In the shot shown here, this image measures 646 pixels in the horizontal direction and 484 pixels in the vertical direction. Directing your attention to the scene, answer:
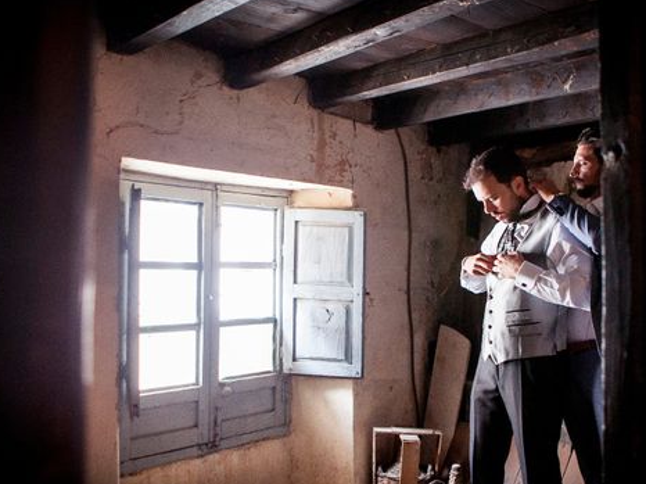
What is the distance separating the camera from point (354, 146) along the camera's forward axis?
397cm

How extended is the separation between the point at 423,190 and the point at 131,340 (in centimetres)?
235

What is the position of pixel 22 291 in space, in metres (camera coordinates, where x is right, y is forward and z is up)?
(-0.24, 0.47, -0.04)

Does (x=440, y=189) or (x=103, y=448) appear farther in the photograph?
(x=440, y=189)

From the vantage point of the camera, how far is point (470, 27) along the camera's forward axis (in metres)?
2.79

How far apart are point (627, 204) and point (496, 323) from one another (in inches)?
79.3

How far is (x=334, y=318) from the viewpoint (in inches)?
154

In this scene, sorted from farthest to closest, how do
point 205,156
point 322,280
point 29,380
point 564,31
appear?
point 322,280
point 205,156
point 564,31
point 29,380

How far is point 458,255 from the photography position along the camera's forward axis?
4.65 metres

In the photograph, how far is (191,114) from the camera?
3136 millimetres

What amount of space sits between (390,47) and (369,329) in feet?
6.07

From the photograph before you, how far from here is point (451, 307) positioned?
4.58 metres

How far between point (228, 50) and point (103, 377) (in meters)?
1.81

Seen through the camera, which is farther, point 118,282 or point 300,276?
point 300,276

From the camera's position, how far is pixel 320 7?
2.60 metres

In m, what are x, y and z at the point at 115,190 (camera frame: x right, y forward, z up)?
(-1.00, 2.87, 0.25)

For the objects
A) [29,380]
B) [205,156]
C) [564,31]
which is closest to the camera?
[29,380]

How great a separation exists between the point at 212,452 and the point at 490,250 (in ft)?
6.85

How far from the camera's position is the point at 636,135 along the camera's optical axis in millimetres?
803

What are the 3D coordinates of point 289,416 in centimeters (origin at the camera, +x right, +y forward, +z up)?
(-24, 408, -122)

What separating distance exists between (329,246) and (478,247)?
1.47 meters

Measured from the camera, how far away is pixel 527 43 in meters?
2.69

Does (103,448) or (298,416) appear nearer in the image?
(103,448)
